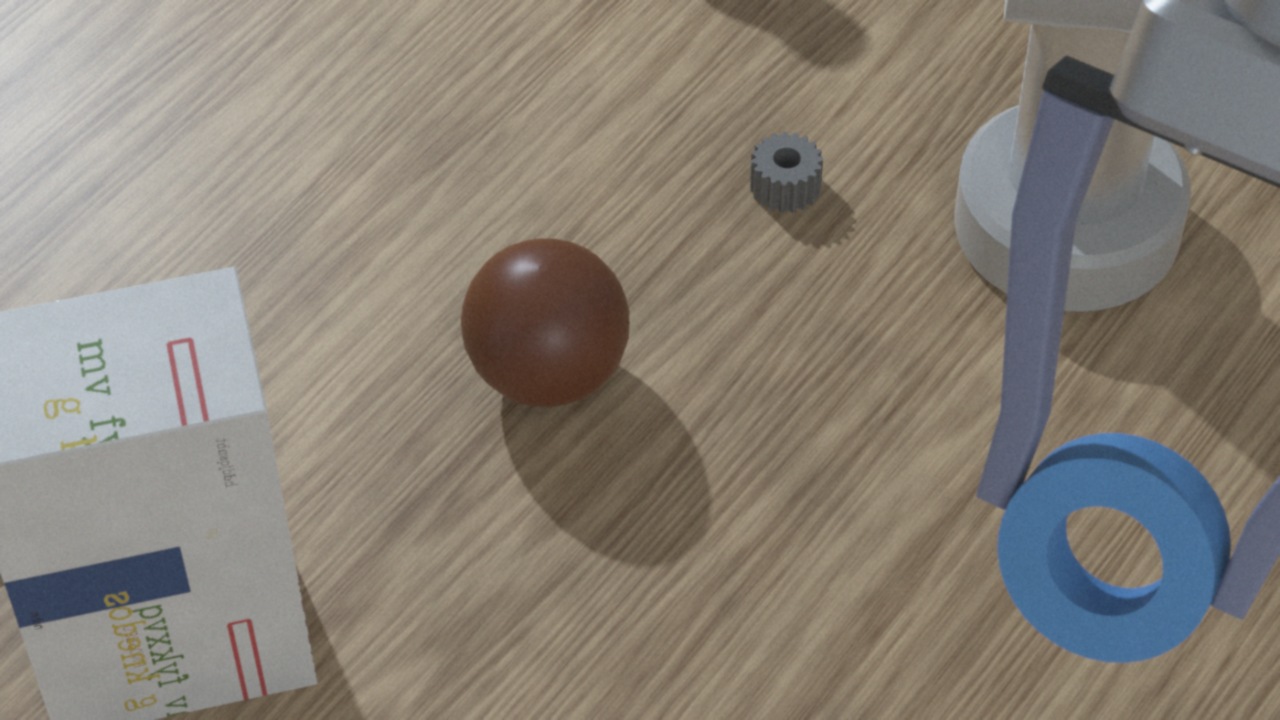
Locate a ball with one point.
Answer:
[545,322]

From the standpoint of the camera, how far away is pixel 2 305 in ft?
3.714

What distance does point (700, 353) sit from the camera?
1.116m

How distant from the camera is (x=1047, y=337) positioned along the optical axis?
0.726m

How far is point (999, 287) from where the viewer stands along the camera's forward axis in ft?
3.707

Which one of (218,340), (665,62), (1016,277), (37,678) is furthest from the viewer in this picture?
(665,62)

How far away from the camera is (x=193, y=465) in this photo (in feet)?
2.947

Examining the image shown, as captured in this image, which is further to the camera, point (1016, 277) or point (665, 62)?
point (665, 62)

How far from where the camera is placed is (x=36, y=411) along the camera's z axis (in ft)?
2.907

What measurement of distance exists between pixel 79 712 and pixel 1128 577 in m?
0.396

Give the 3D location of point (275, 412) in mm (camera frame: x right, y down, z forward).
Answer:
(-146, 21, 1098)

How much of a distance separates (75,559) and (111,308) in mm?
86

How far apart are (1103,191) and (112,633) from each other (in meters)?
0.426

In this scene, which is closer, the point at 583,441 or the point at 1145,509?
the point at 1145,509

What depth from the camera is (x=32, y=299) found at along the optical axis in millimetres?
1134

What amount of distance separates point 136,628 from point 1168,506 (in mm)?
399

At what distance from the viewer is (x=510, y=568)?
105.1 cm

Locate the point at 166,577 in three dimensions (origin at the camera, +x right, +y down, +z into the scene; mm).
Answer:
(-163, 75, 943)
